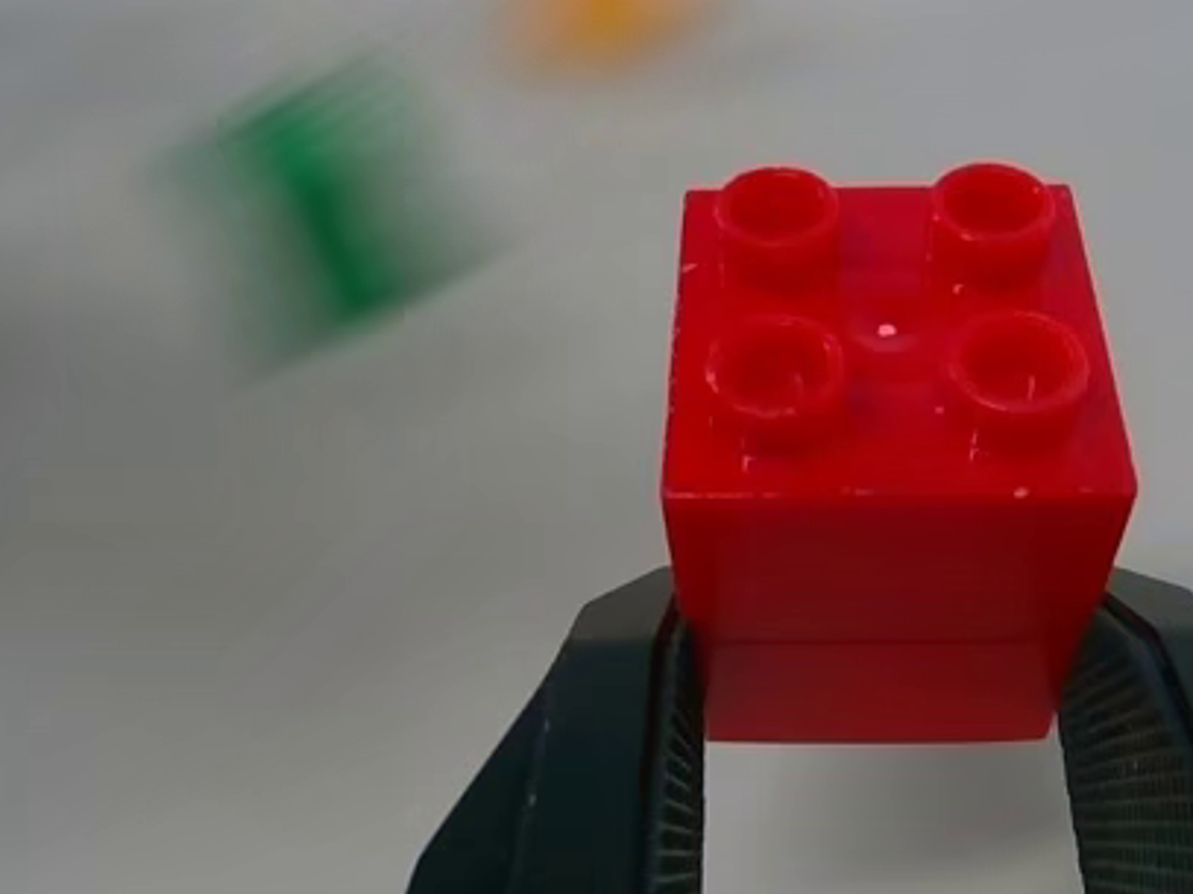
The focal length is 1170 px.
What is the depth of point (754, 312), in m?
0.083
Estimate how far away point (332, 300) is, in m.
0.231
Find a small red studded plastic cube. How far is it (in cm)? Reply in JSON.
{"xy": [892, 438], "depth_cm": 7.7}
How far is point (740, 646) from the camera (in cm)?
8.9
